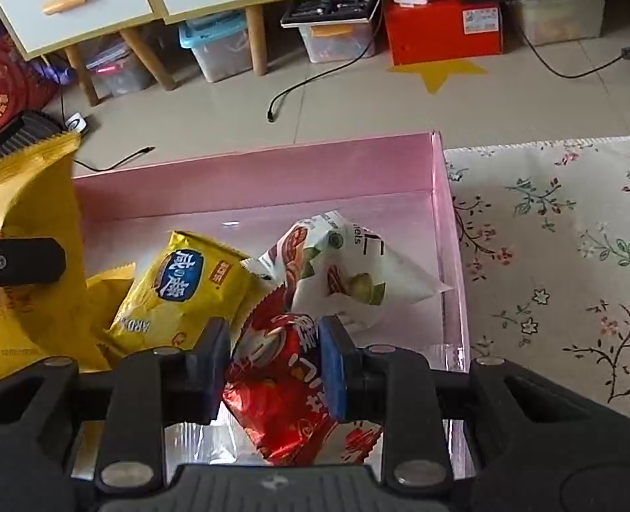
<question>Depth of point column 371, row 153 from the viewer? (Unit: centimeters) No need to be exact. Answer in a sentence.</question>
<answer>Its depth is about 27 centimetres.</answer>
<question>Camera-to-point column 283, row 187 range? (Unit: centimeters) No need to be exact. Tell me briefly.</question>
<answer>Somewhere near 30 centimetres.</answer>
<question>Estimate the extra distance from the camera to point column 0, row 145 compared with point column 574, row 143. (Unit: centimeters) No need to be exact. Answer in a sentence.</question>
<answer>It's 81 centimetres deeper.</answer>
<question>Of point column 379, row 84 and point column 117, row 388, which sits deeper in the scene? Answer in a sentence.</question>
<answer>I think point column 379, row 84.</answer>
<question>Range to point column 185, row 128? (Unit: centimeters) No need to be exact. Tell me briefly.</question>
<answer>Somewhere near 96 centimetres.</answer>
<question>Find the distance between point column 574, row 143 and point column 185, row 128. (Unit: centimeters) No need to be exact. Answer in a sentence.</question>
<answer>That's roughly 82 centimetres.</answer>
